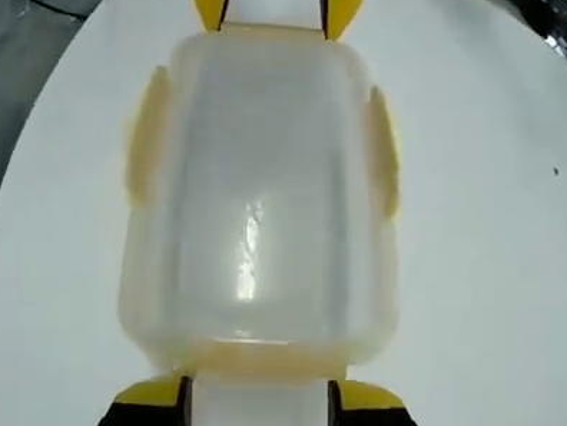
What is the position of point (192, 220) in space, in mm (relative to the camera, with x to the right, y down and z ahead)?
(-55, 4, 180)

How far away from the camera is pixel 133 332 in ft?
0.502

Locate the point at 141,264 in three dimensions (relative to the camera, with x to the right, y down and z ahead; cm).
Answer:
(-8.6, 3.0, 16.8)

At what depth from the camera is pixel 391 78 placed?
0.847 ft

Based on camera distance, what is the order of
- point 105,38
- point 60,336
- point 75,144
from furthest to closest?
point 105,38, point 75,144, point 60,336

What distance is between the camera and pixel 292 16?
27.5cm

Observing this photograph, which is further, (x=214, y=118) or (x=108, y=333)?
(x=214, y=118)

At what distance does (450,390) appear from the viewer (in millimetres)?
165

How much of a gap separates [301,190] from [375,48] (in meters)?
0.196

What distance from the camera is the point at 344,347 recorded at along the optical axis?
168mm

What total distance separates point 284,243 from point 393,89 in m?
0.181

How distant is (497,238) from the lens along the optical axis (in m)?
0.214

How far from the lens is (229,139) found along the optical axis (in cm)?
20.2

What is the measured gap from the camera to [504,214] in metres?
0.225

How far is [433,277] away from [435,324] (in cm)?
3.3

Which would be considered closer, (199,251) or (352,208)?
(199,251)

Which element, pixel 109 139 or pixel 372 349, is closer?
pixel 372 349

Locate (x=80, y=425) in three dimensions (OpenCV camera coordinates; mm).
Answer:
(-126, 131, 124)

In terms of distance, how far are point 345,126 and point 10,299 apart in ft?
0.913

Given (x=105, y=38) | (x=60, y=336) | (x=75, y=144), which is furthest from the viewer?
(x=105, y=38)

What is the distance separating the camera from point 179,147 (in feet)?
0.641

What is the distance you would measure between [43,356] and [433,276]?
272mm

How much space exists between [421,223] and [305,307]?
0.106m
